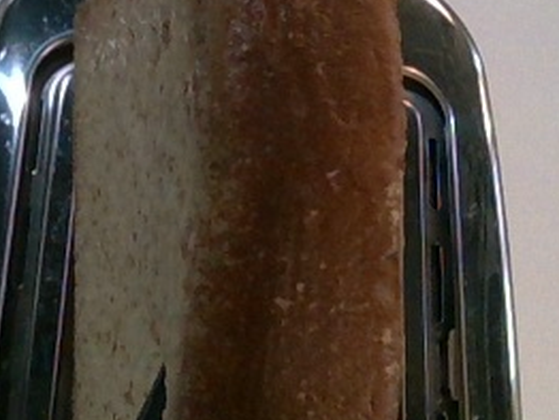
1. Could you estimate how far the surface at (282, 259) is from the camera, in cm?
About 7cm.
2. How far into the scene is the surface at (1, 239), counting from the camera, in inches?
About 8in.
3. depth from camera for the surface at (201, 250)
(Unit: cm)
About 7cm.
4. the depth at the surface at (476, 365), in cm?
About 24cm.
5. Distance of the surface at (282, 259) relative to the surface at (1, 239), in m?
About 0.16m.
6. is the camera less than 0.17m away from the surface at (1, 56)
Nope.
